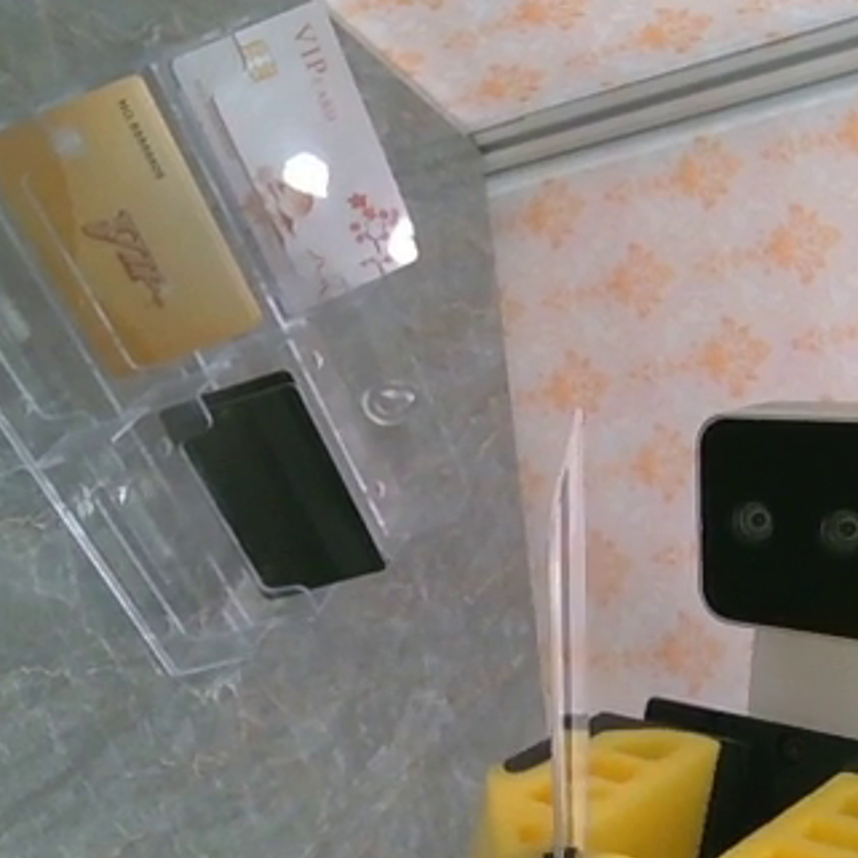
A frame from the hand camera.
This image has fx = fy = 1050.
| camera-to-orange-yellow card at (118, 225) distance | 33.8 centimeters |
| distance between the black card at (271, 479) and the orange-yellow card at (118, 225) | 10.3 centimeters |
| the black card at (271, 479) aperture needed | 4.8 centimeters |
| the black card at (271, 479) span | 8.6 centimeters |
| estimated depth of the white VIP card at (306, 145) | 36.4 centimeters |
